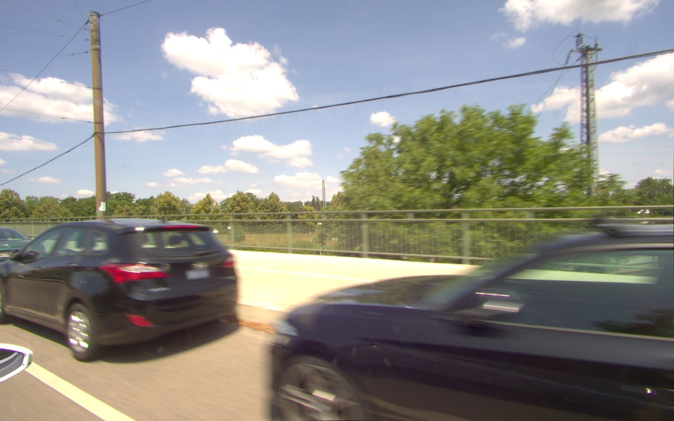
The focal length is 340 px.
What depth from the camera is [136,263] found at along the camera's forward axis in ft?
11.6

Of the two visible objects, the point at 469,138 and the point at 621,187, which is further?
the point at 621,187

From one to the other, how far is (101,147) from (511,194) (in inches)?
765

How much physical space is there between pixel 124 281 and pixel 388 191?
765cm

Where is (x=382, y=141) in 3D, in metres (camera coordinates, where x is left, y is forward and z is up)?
(-1.85, 14.03, 2.93)

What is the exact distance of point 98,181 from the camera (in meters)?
17.9

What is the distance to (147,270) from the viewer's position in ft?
11.9

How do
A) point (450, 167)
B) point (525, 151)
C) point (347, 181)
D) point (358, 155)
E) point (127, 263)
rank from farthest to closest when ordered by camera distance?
1. point (358, 155)
2. point (450, 167)
3. point (525, 151)
4. point (347, 181)
5. point (127, 263)

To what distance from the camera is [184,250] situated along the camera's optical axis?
451 centimetres

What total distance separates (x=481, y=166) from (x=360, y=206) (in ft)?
17.6

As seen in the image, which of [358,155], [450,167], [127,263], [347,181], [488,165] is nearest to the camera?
[127,263]

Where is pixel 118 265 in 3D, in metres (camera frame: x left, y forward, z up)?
(2.28, 3.58, -0.48)

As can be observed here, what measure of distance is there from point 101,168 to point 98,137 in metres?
1.55

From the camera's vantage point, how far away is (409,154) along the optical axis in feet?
37.9

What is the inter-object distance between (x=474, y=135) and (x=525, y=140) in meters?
2.40

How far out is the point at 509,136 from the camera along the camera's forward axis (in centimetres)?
1104

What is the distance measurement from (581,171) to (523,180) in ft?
6.31

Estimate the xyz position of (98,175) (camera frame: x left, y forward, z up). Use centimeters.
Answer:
(1238, 1788, 206)

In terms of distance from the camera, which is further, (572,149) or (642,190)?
(642,190)

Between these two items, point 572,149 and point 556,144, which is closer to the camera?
point 572,149

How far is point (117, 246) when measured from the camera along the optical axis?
369cm

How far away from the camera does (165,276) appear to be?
12.5ft

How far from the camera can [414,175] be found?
36.0 ft
